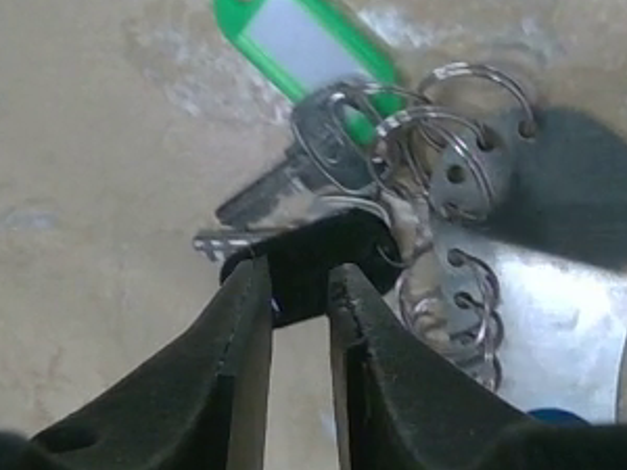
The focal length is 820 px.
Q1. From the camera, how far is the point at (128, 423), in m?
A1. 0.077

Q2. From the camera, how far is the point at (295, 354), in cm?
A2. 20.7

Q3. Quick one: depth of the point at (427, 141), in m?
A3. 0.170

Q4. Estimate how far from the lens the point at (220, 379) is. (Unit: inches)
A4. 3.6

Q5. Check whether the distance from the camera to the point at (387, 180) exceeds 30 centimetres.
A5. Nope

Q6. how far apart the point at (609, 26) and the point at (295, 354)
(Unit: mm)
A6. 108

